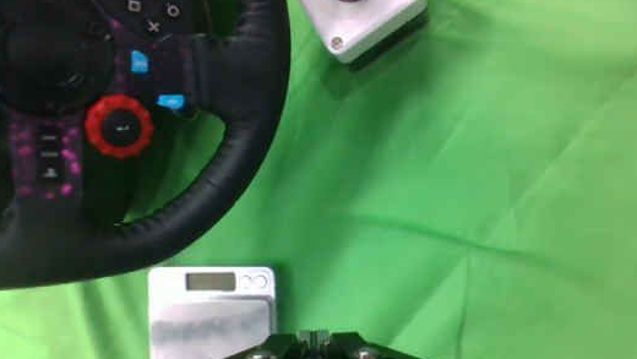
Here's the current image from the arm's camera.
The distance of the hub @ (38, 58) from the surface at (129, 315) is about 0.239 metres.
Between the surface at (129, 315) and the hub @ (38, 58), the one lying at greater depth is the surface at (129, 315).
Looking through the camera, the surface at (602, 336) is about 0.377 metres away.
The straight-line distance between the surface at (602, 336) and the surface at (386, 52) is 0.250 metres.
